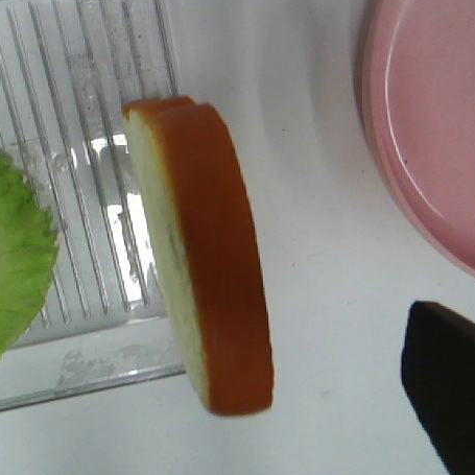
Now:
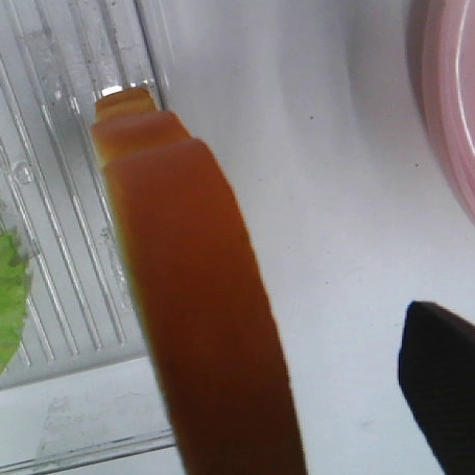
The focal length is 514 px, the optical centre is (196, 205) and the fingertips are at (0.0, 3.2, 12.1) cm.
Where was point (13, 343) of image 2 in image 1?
[37, 304]
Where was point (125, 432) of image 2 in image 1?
[130, 368]
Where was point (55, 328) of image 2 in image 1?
[74, 293]
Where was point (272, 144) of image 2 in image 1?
[254, 150]
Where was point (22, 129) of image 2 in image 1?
[63, 128]
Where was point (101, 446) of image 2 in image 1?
[110, 377]
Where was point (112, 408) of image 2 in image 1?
[118, 354]
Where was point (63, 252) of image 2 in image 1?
[85, 228]
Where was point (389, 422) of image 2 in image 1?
[345, 392]
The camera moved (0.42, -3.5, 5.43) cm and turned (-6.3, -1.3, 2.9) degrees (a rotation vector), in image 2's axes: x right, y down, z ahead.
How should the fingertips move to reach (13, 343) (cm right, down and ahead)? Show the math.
Same point in image 1: (37, 304)
Lens distortion: small
Without the rotation = (37, 304) rotated by (6.3, 1.3, -2.9) degrees = (56, 253)
Parallax in y = 253 − 343 = -90 px
Pixels from centre = 253 − 205 = 48 px
Depth = (focal length × move down − pixels from centre × move ahead) ÷ parallax = (514 × (-3.5) − 48 × 5.43) ÷ (-90) = (-1799 − 260.64) ÷ (-90) = -2059.64 ÷ (-90) = 22.9 cm
Right of the camera = (x − centre x) × depth ÷ focal length = (13 − 196) × 22.9 ÷ 514 = -8.2 cm
Down from the camera = (y − centre y) × depth ÷ focal length = (343 − 205) × 22.9 ÷ 514 = 6.1 cm
Offset = (right, down, depth) − fingertips = (-8.2, 6.1, 22.9) − (0.0, 3.2, 12.1) = (-8.2, 2.9, 10.8) cm
Between the fingers? no
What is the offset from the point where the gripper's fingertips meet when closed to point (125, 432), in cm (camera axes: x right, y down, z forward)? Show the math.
Same point in image 1: (130, 368)
Lens distortion: small
Without the rotation = (130, 368) rotated by (6.3, 1.3, -2.9) degrees = (150, 310)
Parallax in y = 310 − 432 = -122 px
Pixels from centre = 310 − 205 = 105 px
Depth = (focal length × move down − pixels from centre × move ahead) ÷ parallax = (514 × (-3.5) − 105 × 5.43) ÷ (-122) = (-1799 − 570.15) ÷ (-122) = -2369.15 ÷ (-122) = 19.4 cm
Right of the camera = (x − centre x) × depth ÷ focal length = (125 − 196) × 19.4 ÷ 514 = -2.7 cm
Down from the camera = (y − centre y) × depth ÷ focal length = (432 − 205) × 19.4 ÷ 514 = 8.6 cm
Offset = (right, down, depth) − fingertips = (-2.7, 8.6, 19.4) − (0.0, 3.2, 12.1) = (-2.7, 5.4, 7.3) cm
Between the fingers? no
